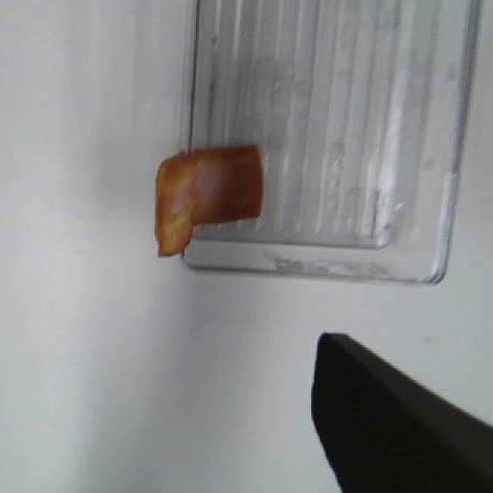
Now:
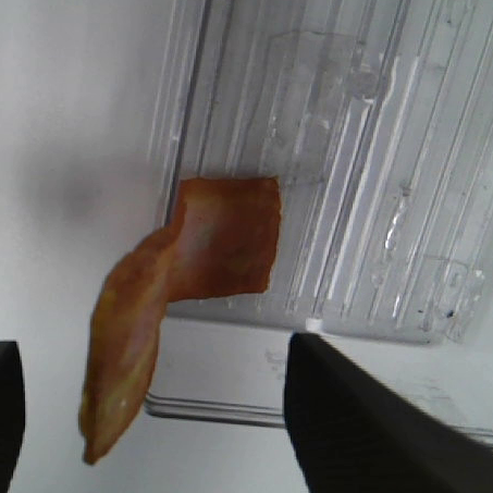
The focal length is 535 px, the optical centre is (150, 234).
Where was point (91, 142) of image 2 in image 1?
[143, 135]
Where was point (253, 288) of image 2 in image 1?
[251, 214]
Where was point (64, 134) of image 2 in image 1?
[128, 132]
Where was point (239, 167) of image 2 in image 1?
[233, 142]
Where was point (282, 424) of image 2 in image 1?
[268, 276]
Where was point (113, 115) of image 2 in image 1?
[155, 119]
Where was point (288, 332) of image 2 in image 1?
[279, 247]
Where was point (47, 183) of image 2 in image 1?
[119, 162]
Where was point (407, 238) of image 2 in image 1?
[346, 177]
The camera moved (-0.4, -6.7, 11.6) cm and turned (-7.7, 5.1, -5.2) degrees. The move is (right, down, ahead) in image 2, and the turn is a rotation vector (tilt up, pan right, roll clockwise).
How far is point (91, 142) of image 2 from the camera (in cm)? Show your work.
Same point in image 1: (143, 135)
Lens distortion: small
With the camera's turn undone = (143, 135) rotated by (7.7, -5.1, 5.2) degrees = (107, 55)
Parallax in y = 55 - 142 = -87 px
Pixels from centre = 55 - 234 = -179 px
Depth = (focal length * move down - pixels from centre * move ahead) / parallax = (535 * (-6.7) - (-179) * 11.6) / (-87) = (-3584.5 - (-2076.4)) / (-87) = -1508.1 / (-87) = 17.3 cm
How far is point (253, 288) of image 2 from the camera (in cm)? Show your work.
Same point in image 1: (251, 214)
Lens distortion: small
With the camera's turn undone = (251, 214) rotated by (7.7, -5.1, 5.2) degrees = (208, 149)
Parallax in y = 149 - 288 = -139 px
Pixels from centre = 149 - 234 = -85 px
Depth = (focal length * move down - pixels from centre * move ahead) / parallax = (535 * (-6.7) - (-85) * 11.6) / (-139) = (-3584.5 - (-986)) / (-139) = -2598.5 / (-139) = 18.7 cm
